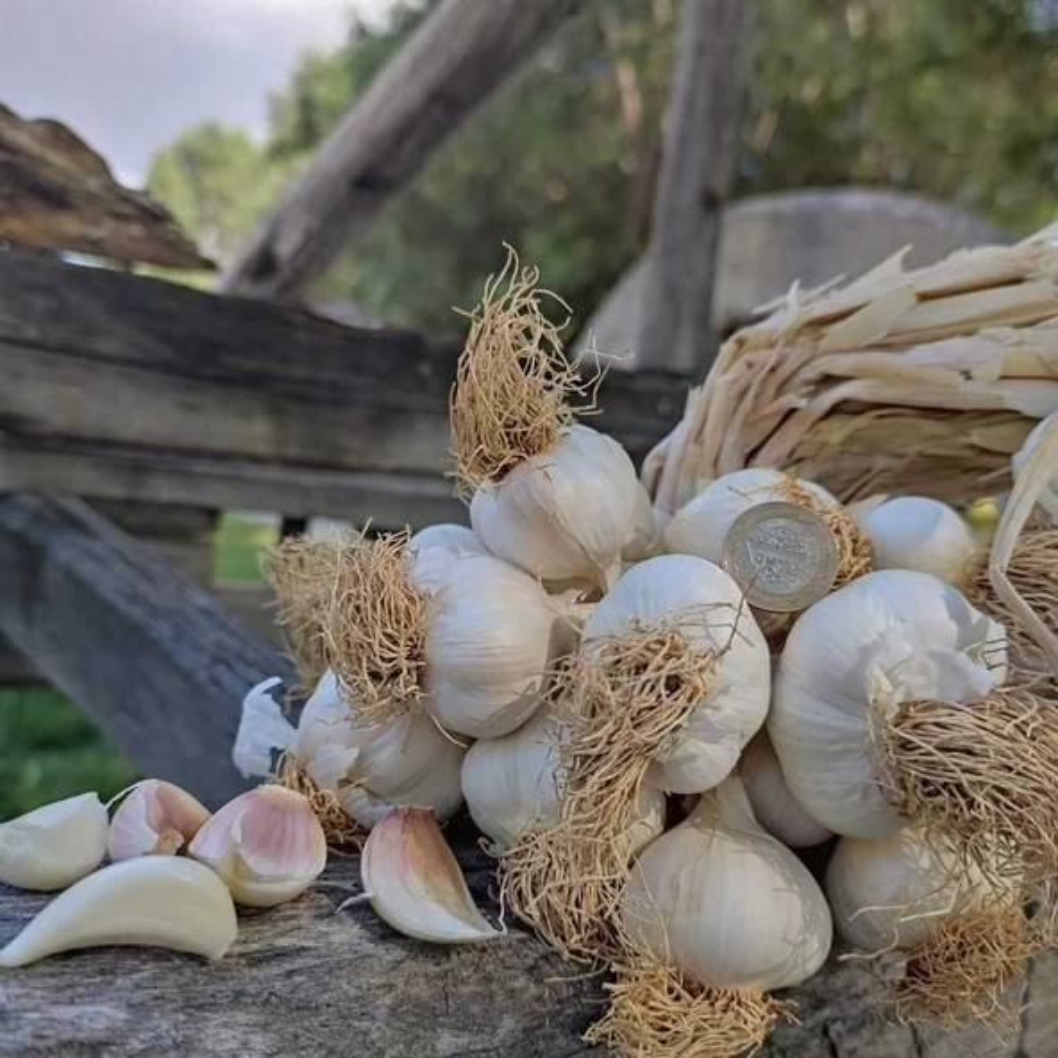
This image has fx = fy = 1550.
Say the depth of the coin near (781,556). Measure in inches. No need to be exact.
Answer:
The coin near (781,556) is at a depth of 12 inches.
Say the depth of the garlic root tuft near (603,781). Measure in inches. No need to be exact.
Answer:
The garlic root tuft near (603,781) is at a depth of 11 inches.
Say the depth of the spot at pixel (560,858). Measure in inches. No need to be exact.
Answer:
The spot at pixel (560,858) is at a depth of 11 inches.
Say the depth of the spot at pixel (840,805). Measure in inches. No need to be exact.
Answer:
The spot at pixel (840,805) is at a depth of 11 inches.
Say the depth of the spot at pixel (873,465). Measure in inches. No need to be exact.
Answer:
The spot at pixel (873,465) is at a depth of 16 inches.
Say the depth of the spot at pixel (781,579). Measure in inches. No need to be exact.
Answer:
The spot at pixel (781,579) is at a depth of 12 inches.
